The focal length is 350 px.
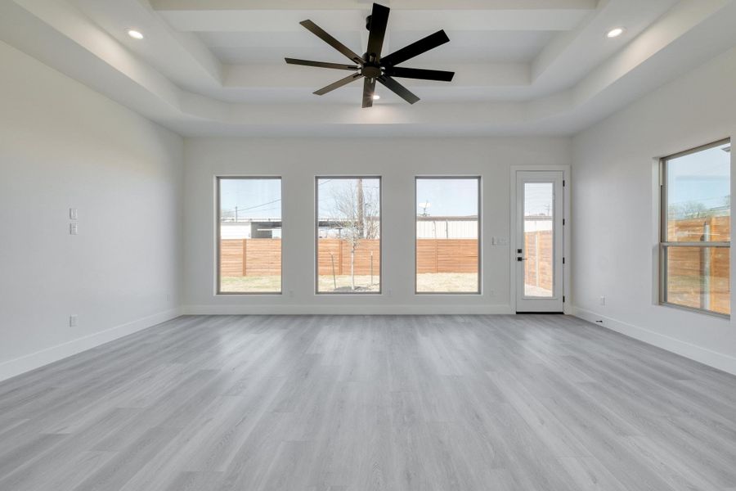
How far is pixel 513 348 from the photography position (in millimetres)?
3846

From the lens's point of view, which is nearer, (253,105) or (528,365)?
(528,365)

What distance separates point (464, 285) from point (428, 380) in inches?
127

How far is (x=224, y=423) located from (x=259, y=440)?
0.35 m

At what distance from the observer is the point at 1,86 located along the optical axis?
303 centimetres

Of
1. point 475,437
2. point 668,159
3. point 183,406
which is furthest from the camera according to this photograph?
point 668,159

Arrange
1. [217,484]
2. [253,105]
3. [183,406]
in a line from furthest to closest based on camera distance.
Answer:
1. [253,105]
2. [183,406]
3. [217,484]

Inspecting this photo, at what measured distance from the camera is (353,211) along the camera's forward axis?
19.6ft

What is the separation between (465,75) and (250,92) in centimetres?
281

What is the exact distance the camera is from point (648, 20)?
3135 millimetres

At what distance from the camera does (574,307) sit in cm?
566

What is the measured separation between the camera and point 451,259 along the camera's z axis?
5.94 metres

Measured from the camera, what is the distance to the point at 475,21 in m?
3.31

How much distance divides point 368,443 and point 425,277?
161 inches

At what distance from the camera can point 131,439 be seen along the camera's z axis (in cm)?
205

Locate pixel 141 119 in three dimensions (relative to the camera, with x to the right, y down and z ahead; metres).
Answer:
(-3.10, -1.72, 4.79)

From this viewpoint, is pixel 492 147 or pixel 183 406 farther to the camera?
pixel 492 147

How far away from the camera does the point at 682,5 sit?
289cm

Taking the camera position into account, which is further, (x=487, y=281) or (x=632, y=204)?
(x=487, y=281)

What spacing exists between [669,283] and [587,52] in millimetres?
2715

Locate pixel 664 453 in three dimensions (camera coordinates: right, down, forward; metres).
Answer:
(1.61, 1.13, 1.90)

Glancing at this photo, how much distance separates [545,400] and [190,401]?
8.46 feet

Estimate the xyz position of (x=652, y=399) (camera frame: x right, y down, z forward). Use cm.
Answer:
(208, 113, 257)
